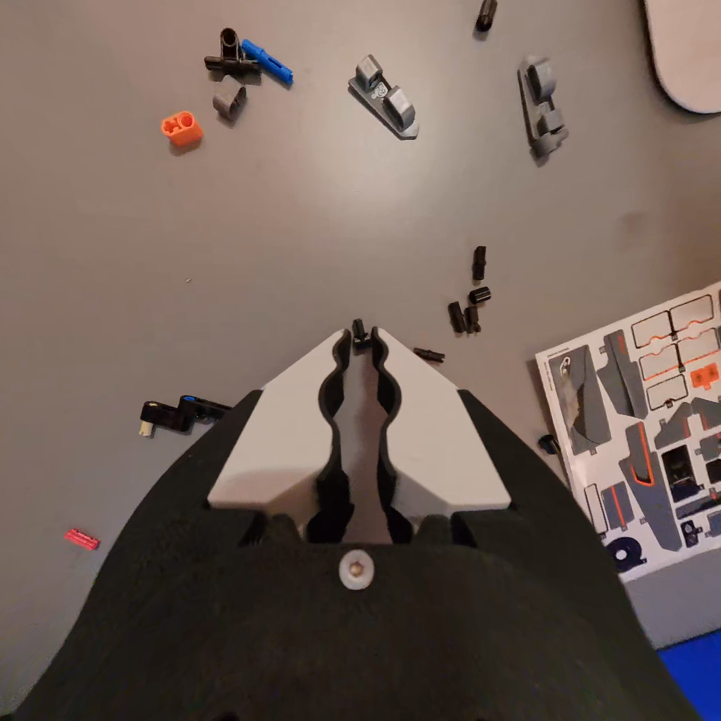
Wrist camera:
(1) How far does the blue pin at pixel (267, 61) lie from the point of view of this shot?
(1) 137 mm
(2) 310 mm
(3) 206 mm
(4) 467 mm
Solution: 1
(2) From where the camera stands, is the sticker sheet at pixel (643, 429) or the black connector at pixel (230, 54) closer?
(1) the black connector
(2) the sticker sheet
Solution: 1
(3) What's the distance to the orange connector at pixel (181, 128) from the camera position?
(1) 135 mm
(2) 286 mm
(3) 64 mm
(4) 30 mm
Solution: 1
(4) Which sits closer to the camera, the spot at pixel (46, 412) or the spot at pixel (396, 375), in this frame?
(1) the spot at pixel (396, 375)
(2) the spot at pixel (46, 412)
Solution: 1
(5) Of the spot at pixel (106, 474) and the spot at pixel (300, 649), which lies nearer to the camera?
(1) the spot at pixel (300, 649)
(2) the spot at pixel (106, 474)
Solution: 1
(6) Estimate depth: the black sub-assembly at pixel (171, 415).
(1) 242 mm
(2) 148 mm
(3) 395 mm
Solution: 2
(7) Estimate how far the black connector at pixel (230, 54) lies from the orange connector at pixel (181, 128) in the physical scene.
(1) 110 mm
(2) 39 mm
(3) 66 mm
Solution: 2
(8) What distance separates the small black pin at pixel (359, 331) from the camera?
(1) 1028 mm
(2) 152 mm
(3) 543 mm
(4) 287 mm
Solution: 2
